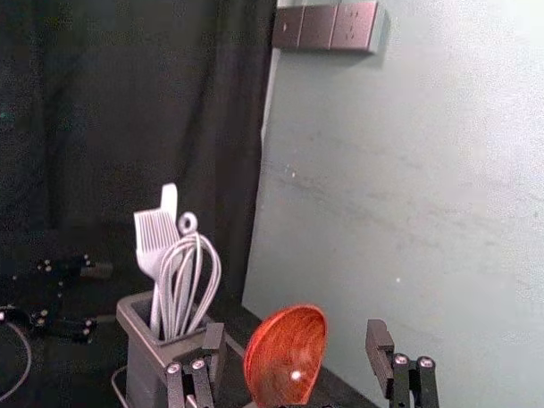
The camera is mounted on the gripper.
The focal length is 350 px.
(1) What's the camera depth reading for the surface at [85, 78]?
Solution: 27.6 inches
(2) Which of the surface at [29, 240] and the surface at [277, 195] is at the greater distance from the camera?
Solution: The surface at [277, 195]
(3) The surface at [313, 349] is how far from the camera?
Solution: 9.1 inches
